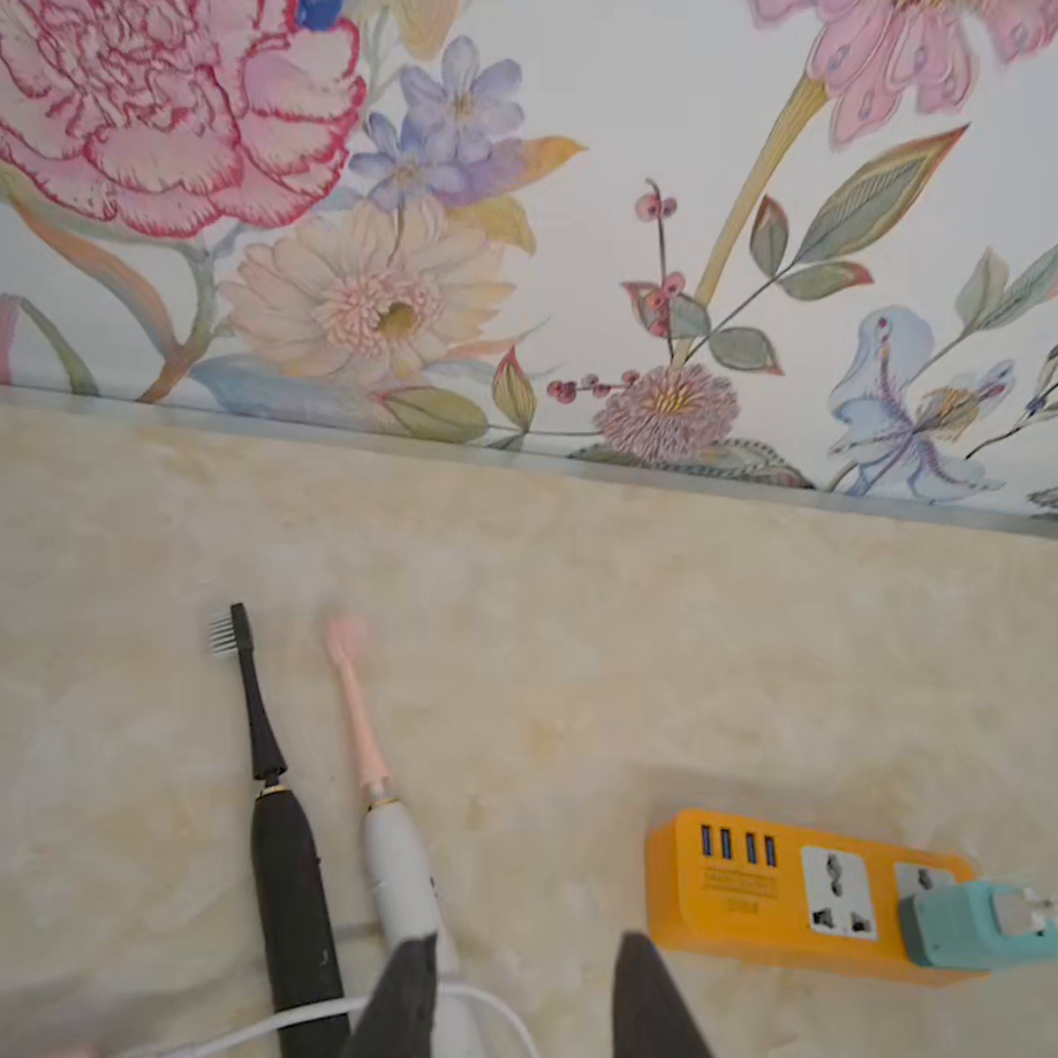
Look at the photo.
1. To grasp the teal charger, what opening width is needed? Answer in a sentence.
The real-world width of the teal charger is close to 1.4 inches.
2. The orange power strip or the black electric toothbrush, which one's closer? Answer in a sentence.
The black electric toothbrush and the orange power strip differ in depth, and the closer of them is the black electric toothbrush.
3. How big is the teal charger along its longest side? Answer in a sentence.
Taking its longest dimension, the teal charger measures about 2.3 inches.
